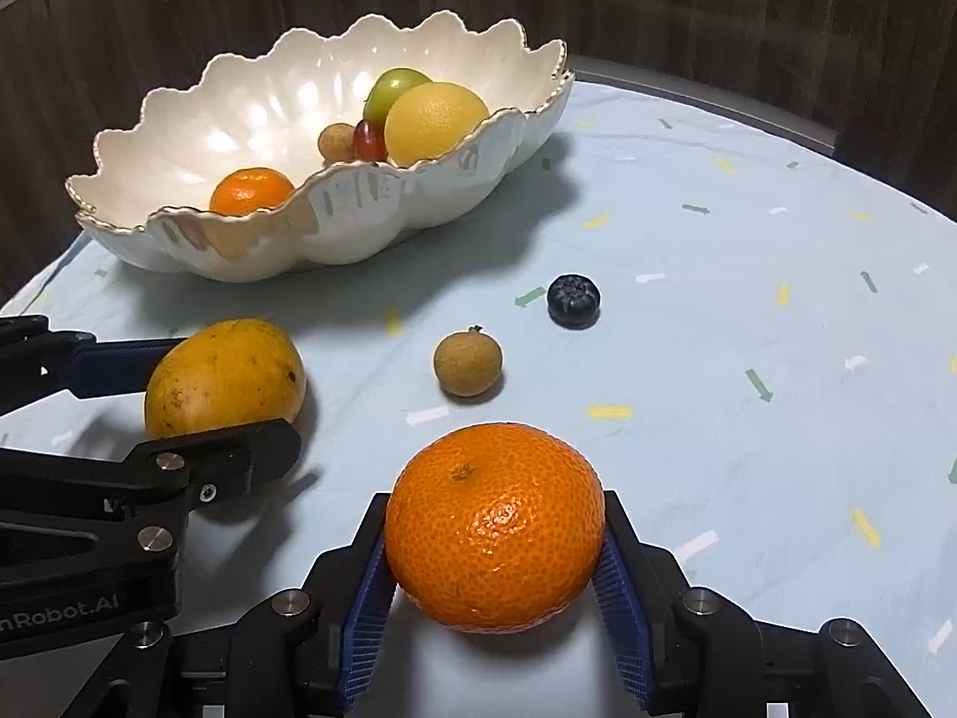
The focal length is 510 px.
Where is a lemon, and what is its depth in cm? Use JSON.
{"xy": [433, 117], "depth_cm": 21.8}
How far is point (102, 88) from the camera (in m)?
0.54
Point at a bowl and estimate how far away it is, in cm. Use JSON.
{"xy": [253, 112], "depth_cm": 31.1}
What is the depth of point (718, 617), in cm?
6.9
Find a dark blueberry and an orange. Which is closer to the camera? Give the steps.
Dark blueberry: pixel (575, 299), depth ≈ 19.2 cm
Orange: pixel (496, 512), depth ≈ 8.8 cm
Comparison: 8.8 < 19.2
Closer: orange
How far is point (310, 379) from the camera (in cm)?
18.5
